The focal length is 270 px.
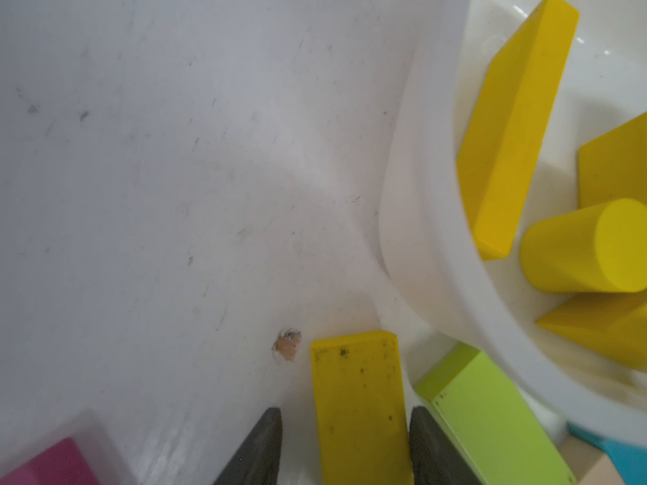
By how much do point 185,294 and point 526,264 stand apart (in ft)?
0.454

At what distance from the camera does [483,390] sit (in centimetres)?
9.5

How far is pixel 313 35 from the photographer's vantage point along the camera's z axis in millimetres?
115

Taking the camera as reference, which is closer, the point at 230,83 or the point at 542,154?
the point at 230,83

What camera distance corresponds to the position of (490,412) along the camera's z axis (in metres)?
0.094

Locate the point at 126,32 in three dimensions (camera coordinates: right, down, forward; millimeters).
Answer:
(-70, -70, 103)

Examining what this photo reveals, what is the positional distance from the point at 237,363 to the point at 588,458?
14.6 centimetres

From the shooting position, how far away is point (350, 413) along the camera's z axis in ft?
0.277

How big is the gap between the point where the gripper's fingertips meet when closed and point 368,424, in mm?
15

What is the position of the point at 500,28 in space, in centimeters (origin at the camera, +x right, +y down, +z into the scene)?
(8.1, -9.2, 12.9)

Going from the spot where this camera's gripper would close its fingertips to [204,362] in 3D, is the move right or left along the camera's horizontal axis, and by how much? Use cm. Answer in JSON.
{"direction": "left", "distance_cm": 4.4}

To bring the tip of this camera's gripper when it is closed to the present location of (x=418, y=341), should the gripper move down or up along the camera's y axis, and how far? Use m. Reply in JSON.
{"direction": "up", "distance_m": 0.018}

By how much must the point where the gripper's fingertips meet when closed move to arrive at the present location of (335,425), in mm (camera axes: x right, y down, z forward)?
(1, -1, -9)

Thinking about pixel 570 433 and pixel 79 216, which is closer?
pixel 79 216

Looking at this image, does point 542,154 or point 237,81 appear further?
point 542,154

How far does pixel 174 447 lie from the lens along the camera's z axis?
89 millimetres

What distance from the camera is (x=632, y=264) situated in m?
0.090

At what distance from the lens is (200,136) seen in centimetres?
10.3

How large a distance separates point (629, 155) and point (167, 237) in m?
0.180

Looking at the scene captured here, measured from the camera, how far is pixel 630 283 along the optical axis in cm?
9.0

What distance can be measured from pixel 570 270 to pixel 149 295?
152mm

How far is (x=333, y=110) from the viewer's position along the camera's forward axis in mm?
112

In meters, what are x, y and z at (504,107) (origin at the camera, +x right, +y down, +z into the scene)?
(0.066, -0.046, 0.100)

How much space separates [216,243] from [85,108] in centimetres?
6.1
